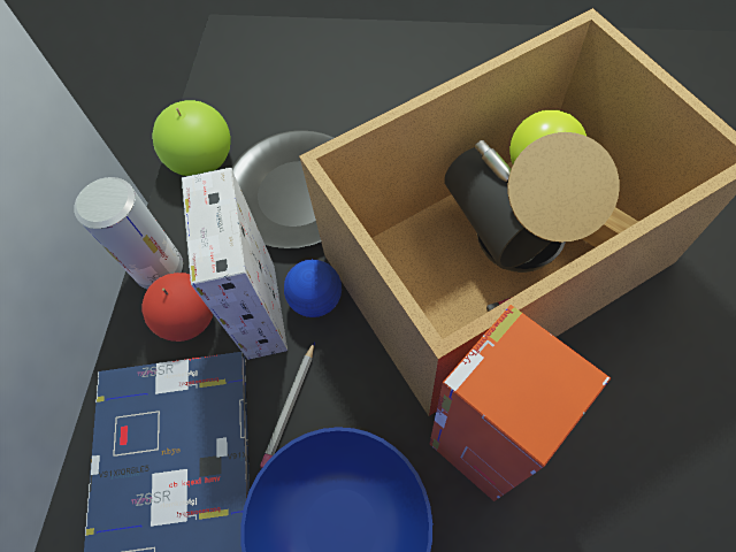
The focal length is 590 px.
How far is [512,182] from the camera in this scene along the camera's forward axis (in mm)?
496

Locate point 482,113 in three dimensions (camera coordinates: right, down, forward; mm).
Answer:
(107, -152, 548)

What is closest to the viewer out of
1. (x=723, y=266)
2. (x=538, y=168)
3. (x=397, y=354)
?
(x=538, y=168)

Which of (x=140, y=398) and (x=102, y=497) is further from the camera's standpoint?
(x=140, y=398)

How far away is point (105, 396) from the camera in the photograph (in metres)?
0.55

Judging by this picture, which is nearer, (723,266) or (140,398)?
(140,398)

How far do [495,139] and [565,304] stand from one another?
0.21m

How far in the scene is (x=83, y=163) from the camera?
41.35 inches

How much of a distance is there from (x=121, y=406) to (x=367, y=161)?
322 millimetres

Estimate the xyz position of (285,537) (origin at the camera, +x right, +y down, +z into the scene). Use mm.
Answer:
(-70, 221, 496)

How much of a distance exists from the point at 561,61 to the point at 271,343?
380 mm

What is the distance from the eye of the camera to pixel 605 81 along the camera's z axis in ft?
1.78

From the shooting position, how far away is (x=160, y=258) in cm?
57.4

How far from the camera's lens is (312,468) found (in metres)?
0.51

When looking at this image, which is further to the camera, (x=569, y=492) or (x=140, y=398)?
(x=140, y=398)

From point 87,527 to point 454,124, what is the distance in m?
0.48

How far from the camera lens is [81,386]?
1.10 meters

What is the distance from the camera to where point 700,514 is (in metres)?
0.49

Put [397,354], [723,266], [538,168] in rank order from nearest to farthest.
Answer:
[538,168] < [397,354] < [723,266]

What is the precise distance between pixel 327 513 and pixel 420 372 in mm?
154

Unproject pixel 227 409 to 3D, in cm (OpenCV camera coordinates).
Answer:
(-13.0, 12.4, 54.2)

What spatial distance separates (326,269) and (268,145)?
199mm

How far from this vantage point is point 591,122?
58.9 cm
